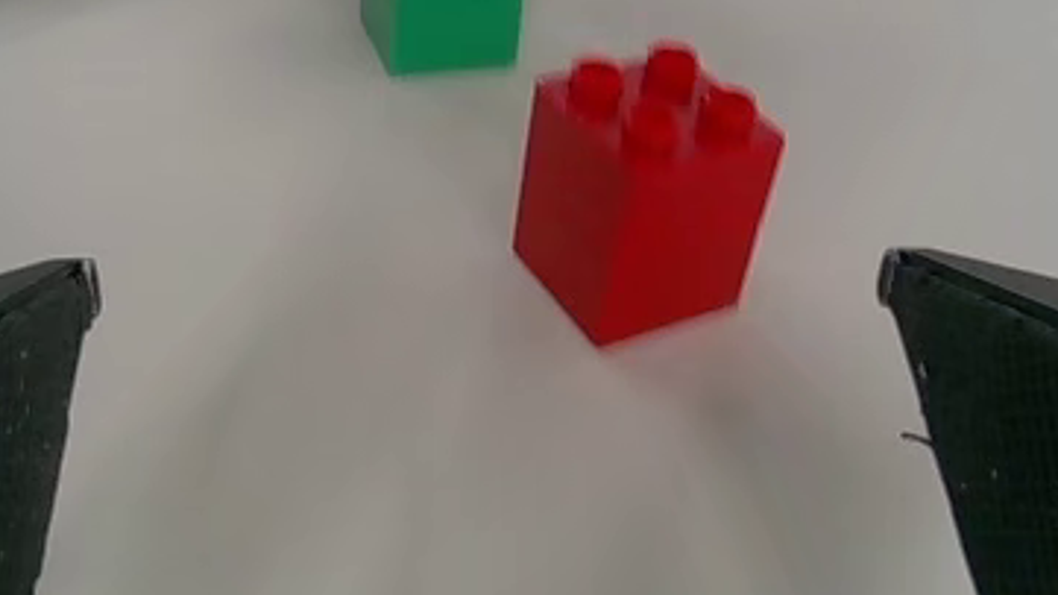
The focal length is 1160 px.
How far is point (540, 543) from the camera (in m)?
0.169
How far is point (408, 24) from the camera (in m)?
0.267
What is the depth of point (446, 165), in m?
0.247
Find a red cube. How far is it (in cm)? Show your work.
Location: (652, 156)
Opposite edges: (629, 334), (669, 46)
Size in pixels = sqrt((669 - 629)^2 + (334 - 46)^2) = 291 px
Physical size: about 5.1 cm
Distance from the camera = focal length * physical size / size in pixels = 1160 * 5.1 / 291 = 20.3 cm
